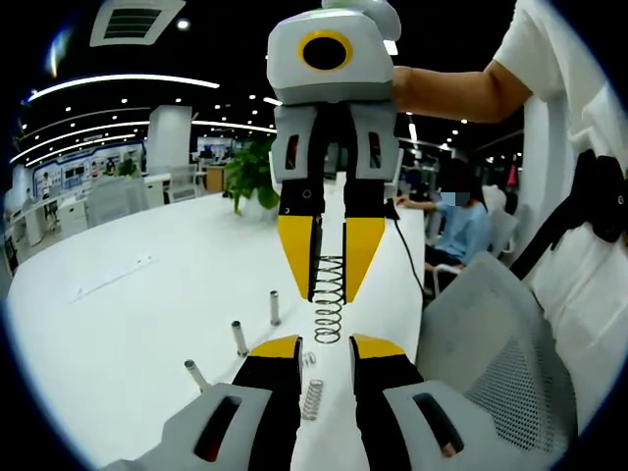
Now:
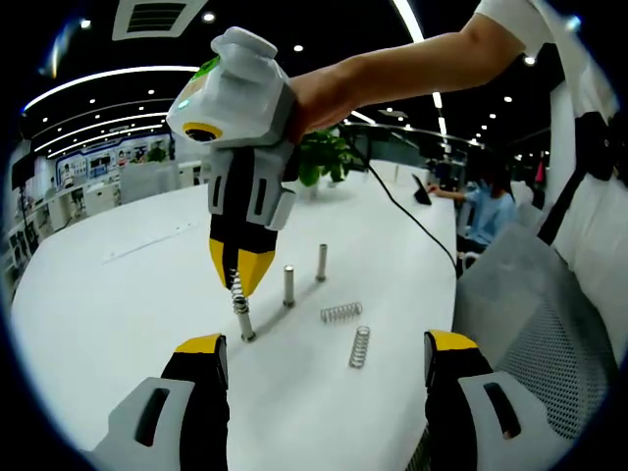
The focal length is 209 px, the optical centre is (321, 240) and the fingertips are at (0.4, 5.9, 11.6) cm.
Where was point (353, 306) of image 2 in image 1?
[307, 355]
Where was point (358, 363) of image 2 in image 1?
[311, 415]
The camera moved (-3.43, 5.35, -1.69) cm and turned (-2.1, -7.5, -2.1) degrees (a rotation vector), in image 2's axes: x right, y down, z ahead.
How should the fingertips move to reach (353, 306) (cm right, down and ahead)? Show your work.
Same point in image 1: (307, 355)
Lens distortion: too large to triangulate
Depth ≈ 26.8 cm
Right of the camera ≈ 4.3 cm
Down from the camera ≈ 8.9 cm
Offset = (right, down, depth) - fingertips = (4.3, 8.9, 26.8) - (0.4, 5.9, 11.6) = (3.9, 3.0, 15.2) cm
Between the fingers? no
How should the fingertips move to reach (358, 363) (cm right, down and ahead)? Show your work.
Same point in image 1: (311, 415)
Lens distortion: too large to triangulate
Depth ≈ 18.7 cm
Right of the camera ≈ 3.7 cm
Down from the camera ≈ 12.8 cm
Offset = (right, down, depth) - fingertips = (3.7, 12.8, 18.7) - (0.4, 5.9, 11.6) = (3.3, 6.9, 7.1) cm
Between the fingers? no
